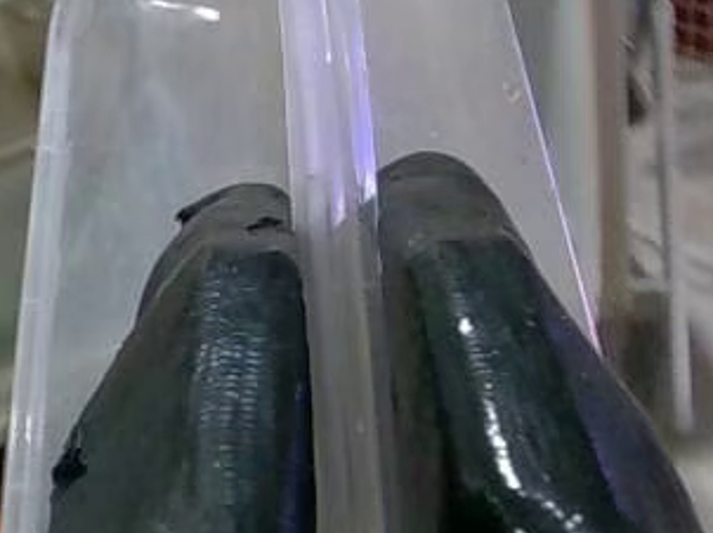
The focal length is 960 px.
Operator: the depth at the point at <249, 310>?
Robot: 6.7 cm from the camera.
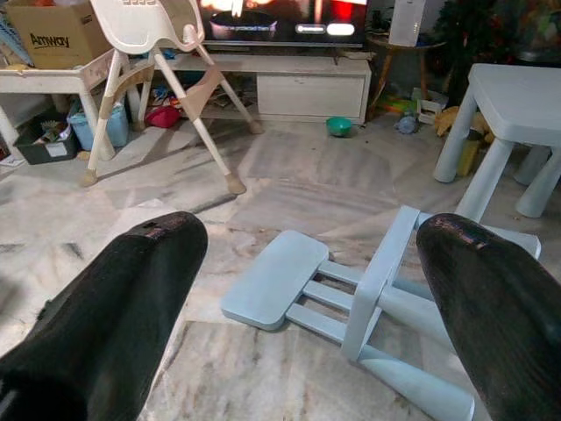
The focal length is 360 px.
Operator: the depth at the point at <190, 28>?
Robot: 126.7 cm from the camera.
